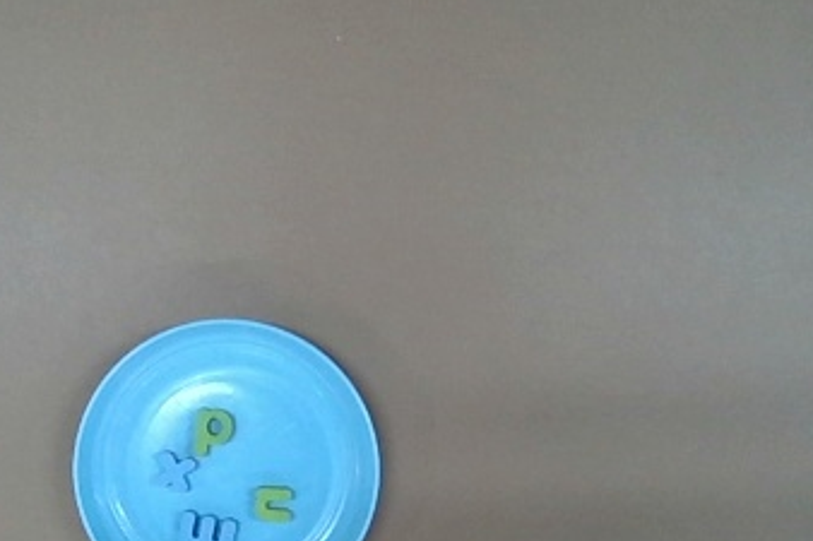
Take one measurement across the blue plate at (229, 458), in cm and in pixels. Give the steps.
Actual size ≈ 19.9 cm
Opposite edges: (75, 470), (378, 470)
Size in pixels = 378 - 75 = 303 px
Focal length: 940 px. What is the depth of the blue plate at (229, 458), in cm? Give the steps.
Distance from the camera = focal length * actual size / size in pixels = 940 * 19.9 / 303 = 61.7 cm
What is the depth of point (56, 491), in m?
0.634
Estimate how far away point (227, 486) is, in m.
0.630
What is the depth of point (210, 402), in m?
0.626
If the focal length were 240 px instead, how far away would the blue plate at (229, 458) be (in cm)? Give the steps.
Distance from the camera = focal length * actual size / size in pixels = 240 * 19.9 / 303 = 15.8 cm
